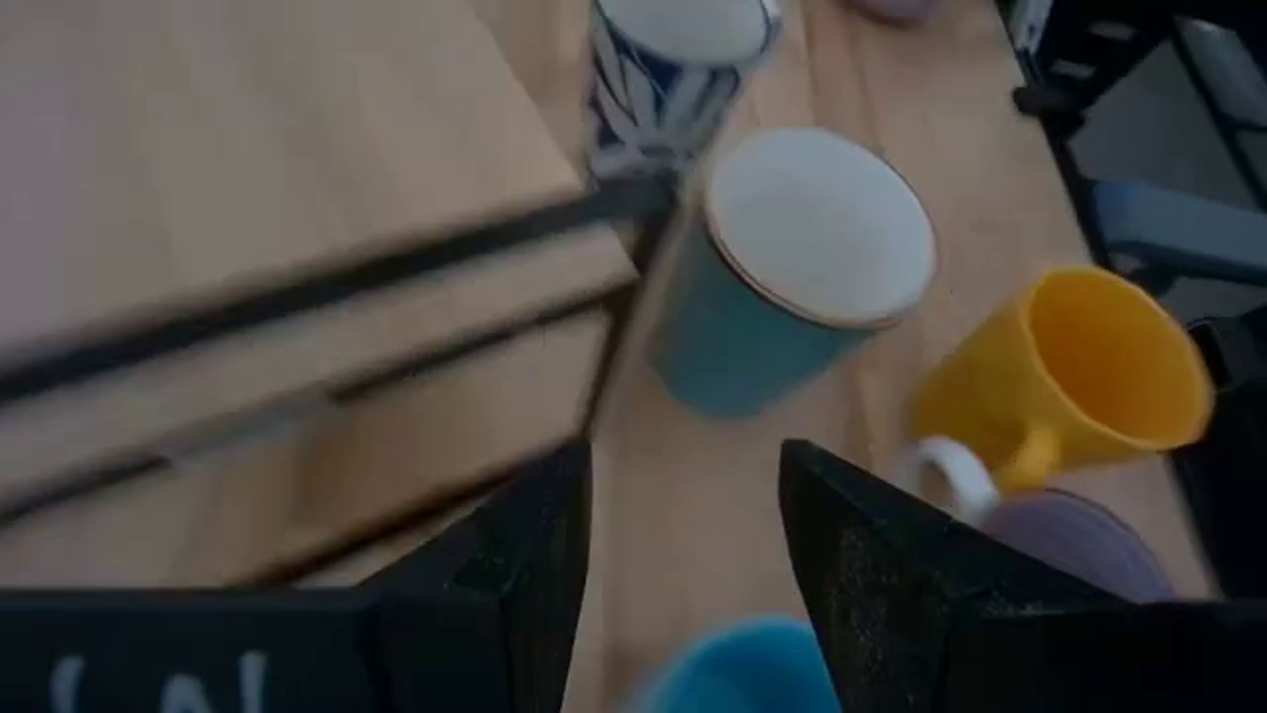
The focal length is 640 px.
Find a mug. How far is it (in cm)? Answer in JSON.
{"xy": [806, 264], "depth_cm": 22.9}
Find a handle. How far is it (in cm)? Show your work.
Pixel: (939, 452)
Opposite edges: (907, 453), (997, 502)
Apparent span = sqrt((997 - 907)**2 + (502 - 453)**2) = 102 px
Physical span ~ 4.1 cm
Depth = focal length * physical span / apparent span = 640 * 4.1 / 102 = 25.7 cm
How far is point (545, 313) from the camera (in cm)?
16.4
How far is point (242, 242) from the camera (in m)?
0.145
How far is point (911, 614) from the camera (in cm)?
6.7
